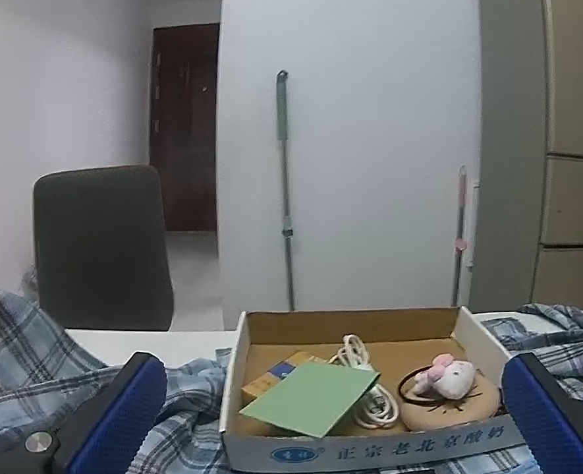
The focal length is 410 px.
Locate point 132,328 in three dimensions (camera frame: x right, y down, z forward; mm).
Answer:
(-463, 260, 1084)

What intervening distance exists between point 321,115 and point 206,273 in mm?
2029

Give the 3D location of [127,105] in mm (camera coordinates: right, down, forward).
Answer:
(-1523, -1184, 3364)

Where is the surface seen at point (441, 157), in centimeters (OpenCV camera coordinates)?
(53.9, -29.2, 138.3)

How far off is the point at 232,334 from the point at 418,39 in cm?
127.2

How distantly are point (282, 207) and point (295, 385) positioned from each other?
3.759 ft

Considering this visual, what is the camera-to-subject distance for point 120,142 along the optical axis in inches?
129.11

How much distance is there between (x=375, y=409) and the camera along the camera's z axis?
12.37 inches

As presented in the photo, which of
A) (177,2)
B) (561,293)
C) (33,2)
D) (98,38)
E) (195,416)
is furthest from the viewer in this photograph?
(177,2)

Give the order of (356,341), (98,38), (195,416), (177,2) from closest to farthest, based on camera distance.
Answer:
(195,416) < (356,341) < (98,38) < (177,2)

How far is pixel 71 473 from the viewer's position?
0.060 m

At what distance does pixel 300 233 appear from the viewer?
1451 millimetres

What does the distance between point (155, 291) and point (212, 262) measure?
2279 mm

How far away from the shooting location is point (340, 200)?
1424 mm

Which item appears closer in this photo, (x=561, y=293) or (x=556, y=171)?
(x=556, y=171)

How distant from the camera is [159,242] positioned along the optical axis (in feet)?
3.549

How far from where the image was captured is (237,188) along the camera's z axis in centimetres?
141.8

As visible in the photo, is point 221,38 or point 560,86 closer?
point 560,86

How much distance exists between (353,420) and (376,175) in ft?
3.888

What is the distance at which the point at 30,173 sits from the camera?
2002mm

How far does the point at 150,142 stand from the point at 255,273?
9.813 feet

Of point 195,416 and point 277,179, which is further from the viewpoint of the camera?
point 277,179

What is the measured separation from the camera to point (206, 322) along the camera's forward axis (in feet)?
7.523
